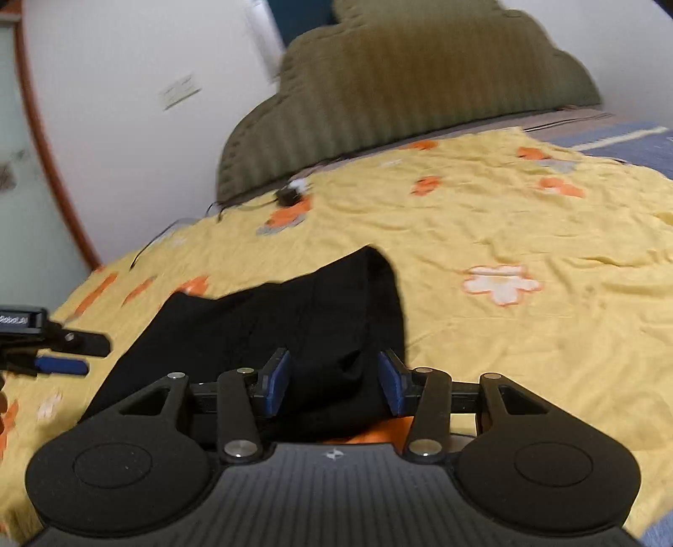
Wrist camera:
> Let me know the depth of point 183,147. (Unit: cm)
112.5 centimetres or so.
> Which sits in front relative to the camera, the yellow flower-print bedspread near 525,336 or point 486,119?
The yellow flower-print bedspread near 525,336, by the look of it.
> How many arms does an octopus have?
An octopus has eight arms.
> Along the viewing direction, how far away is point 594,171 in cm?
The camera is 38.4 centimetres from point 594,171.
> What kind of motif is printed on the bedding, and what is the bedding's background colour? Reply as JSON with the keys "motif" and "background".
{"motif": "flowers", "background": "yellow"}
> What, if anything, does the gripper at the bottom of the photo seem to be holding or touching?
It seems to be at a piece of black fabric, though it's hard to tell whether it is gripping it.
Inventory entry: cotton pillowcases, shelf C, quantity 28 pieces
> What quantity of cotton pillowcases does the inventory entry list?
The entry lists 28 pieces.
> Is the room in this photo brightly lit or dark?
Fairly brightly lit
